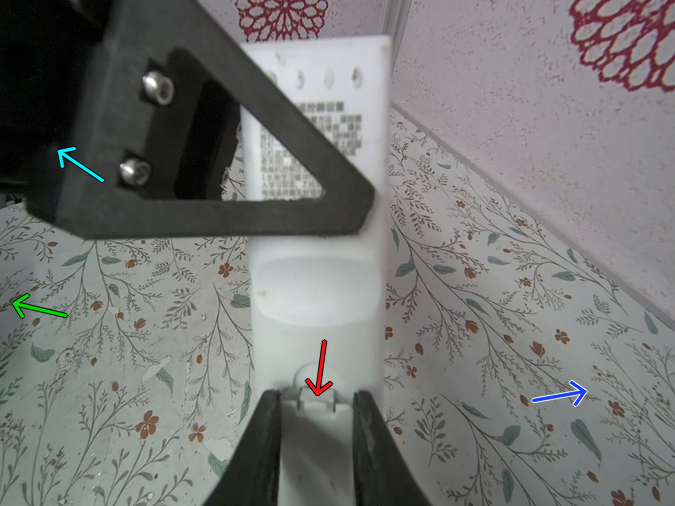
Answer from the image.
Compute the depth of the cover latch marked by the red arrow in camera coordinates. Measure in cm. 9.6 cm
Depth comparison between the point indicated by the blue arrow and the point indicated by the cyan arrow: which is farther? the point indicated by the blue arrow
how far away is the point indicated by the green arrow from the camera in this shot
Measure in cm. 28.9 cm
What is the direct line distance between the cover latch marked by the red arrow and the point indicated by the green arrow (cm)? 40.1 cm
